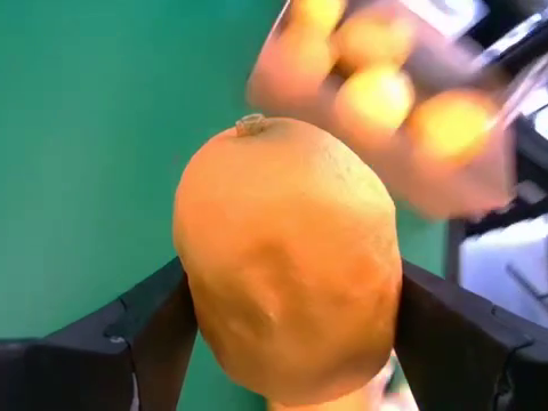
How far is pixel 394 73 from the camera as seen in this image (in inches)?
12.79

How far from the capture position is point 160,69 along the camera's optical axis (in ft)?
0.946

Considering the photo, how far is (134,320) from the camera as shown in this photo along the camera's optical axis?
64 mm

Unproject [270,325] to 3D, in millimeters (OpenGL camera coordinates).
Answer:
(-1, -25, -77)

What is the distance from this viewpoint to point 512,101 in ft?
1.349

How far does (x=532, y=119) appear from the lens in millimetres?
542

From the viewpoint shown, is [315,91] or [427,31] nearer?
[315,91]

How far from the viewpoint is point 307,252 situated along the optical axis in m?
0.073

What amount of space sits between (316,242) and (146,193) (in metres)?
0.197

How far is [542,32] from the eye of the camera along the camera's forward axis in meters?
0.394

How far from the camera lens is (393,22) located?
0.361 m

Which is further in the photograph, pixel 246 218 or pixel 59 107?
pixel 59 107

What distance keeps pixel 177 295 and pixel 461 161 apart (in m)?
0.353

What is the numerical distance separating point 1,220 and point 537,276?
2317mm

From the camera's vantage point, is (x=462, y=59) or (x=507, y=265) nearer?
(x=462, y=59)

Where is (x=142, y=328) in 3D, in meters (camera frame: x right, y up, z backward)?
(-0.023, -0.021, -0.063)

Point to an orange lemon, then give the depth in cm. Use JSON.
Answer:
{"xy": [285, 257], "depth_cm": 7.3}

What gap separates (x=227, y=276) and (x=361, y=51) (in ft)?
1.091
